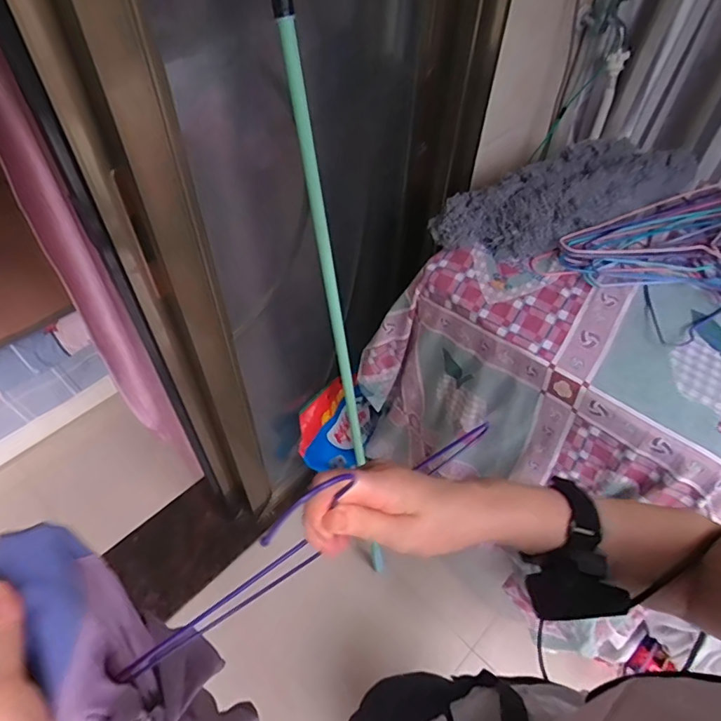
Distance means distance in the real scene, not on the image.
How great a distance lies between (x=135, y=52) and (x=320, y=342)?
0.713m

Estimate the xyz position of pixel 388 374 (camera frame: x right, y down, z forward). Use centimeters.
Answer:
(5.6, 2.7, 98.8)

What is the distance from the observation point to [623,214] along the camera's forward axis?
78.3cm

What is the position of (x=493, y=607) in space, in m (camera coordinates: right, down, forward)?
(0.338, 0.629, 1.274)

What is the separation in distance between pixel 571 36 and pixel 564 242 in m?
0.621

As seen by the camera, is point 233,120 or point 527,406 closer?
point 527,406

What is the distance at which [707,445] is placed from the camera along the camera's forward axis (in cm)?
61.6

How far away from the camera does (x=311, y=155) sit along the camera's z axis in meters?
0.685

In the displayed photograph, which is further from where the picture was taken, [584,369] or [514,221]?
[514,221]

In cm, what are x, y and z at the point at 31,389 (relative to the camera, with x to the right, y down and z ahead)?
(-94.7, 8.4, 144.0)

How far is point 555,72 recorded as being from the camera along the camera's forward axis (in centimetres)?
113.2

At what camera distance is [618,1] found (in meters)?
1.010

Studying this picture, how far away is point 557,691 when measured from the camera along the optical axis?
1.467 ft

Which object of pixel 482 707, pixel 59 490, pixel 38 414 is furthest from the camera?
pixel 38 414

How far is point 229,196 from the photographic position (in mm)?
1089

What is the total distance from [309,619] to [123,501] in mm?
609

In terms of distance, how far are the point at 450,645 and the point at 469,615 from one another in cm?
8.6

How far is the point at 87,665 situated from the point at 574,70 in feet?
4.448

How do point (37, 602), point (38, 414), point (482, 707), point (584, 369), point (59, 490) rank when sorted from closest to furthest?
point (37, 602) → point (482, 707) → point (584, 369) → point (59, 490) → point (38, 414)

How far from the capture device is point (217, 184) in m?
1.074

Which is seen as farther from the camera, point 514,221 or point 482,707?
point 514,221

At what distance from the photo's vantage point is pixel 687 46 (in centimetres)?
109.1

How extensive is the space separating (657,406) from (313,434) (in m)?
0.808
